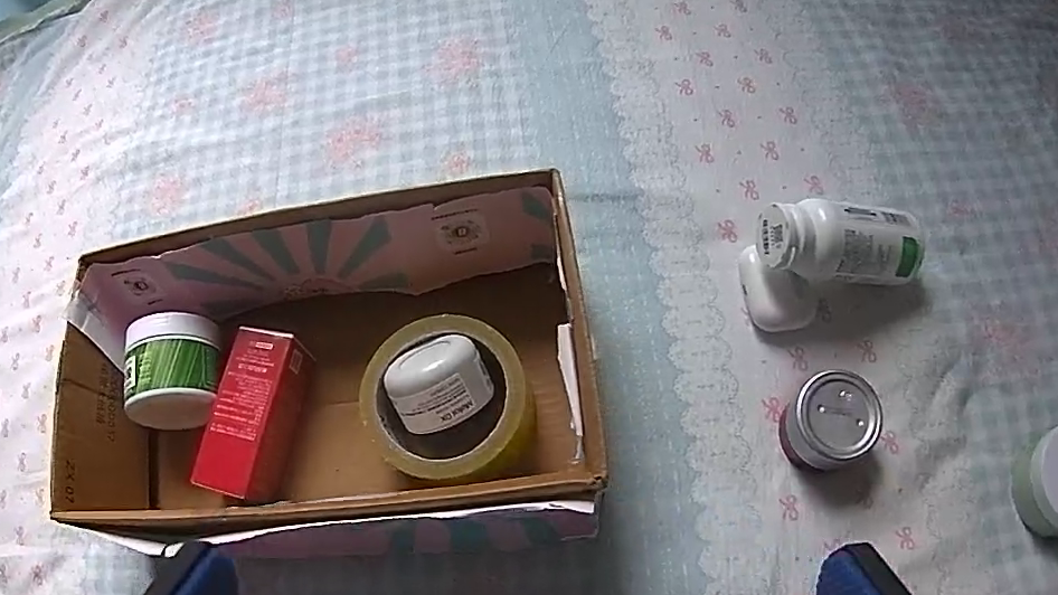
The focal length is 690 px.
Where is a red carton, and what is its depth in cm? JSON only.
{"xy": [252, 411], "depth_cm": 38.9}
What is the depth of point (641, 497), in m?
0.390
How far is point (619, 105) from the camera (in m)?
0.474
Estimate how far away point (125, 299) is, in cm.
41.2
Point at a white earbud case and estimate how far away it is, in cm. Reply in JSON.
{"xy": [777, 287], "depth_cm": 39.8}
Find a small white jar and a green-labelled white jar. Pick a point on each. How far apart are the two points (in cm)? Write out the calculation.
Small white jar: pixel (436, 386), depth ≈ 36.1 cm
Green-labelled white jar: pixel (171, 366), depth ≈ 37.9 cm
Difference across the image ≈ 16.8 cm
Depth difference = 37.9 - 36.1 = 1.8 cm
Total distance = sqrt(difference across the image^2 + depth difference^2) = sqrt(16.8^2 + 1.8^2) = 16.9 cm
